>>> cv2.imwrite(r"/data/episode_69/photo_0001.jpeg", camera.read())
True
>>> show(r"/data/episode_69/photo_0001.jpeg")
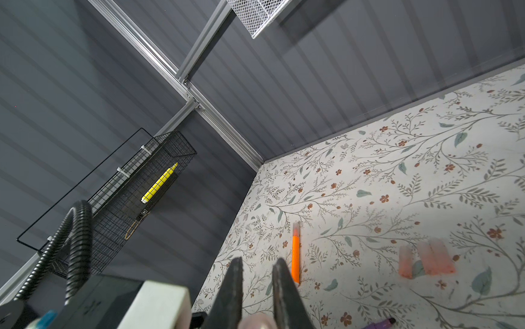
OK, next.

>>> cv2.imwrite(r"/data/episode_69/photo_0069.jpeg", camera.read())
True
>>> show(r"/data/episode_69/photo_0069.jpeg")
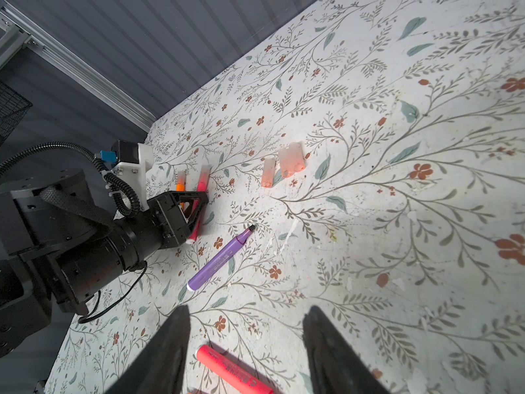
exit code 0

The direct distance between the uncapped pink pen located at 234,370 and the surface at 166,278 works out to 7.5 inches.
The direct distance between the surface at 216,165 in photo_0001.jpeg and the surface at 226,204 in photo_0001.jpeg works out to 5.8 inches.
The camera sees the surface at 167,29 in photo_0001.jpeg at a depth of 25.3 inches.
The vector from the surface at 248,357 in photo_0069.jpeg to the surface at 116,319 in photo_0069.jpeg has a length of 12.0 inches.
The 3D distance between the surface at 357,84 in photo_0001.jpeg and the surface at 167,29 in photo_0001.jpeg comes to 24.2 inches.
